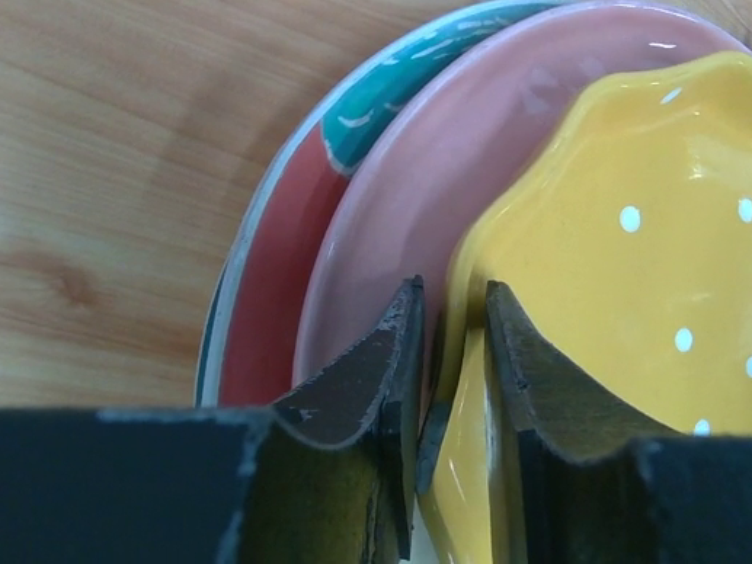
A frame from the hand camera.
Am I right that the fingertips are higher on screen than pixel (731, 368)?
Yep
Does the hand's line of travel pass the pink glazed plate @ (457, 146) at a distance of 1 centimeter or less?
Nope
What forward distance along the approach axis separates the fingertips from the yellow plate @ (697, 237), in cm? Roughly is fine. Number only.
3
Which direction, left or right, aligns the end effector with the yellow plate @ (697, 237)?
right
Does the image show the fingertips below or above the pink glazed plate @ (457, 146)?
Below
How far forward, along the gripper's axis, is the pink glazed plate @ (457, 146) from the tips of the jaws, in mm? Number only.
26
